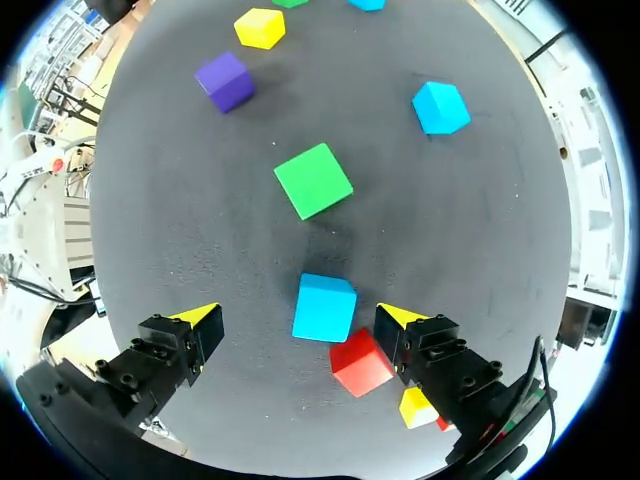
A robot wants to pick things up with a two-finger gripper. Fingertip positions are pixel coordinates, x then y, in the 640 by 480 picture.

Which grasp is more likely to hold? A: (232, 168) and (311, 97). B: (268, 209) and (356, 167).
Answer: B

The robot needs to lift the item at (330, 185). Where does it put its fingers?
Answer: [[274, 209], [351, 168]]

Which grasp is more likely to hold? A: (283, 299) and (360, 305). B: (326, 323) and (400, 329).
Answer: A

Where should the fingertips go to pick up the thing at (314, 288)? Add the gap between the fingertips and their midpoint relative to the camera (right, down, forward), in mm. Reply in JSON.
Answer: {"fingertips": [[279, 294], [362, 305]], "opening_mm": 51, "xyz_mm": [9, 41, 123]}

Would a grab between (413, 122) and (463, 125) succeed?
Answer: Yes

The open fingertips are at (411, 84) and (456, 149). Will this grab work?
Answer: Yes

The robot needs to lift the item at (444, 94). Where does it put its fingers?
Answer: [[408, 88], [461, 142]]

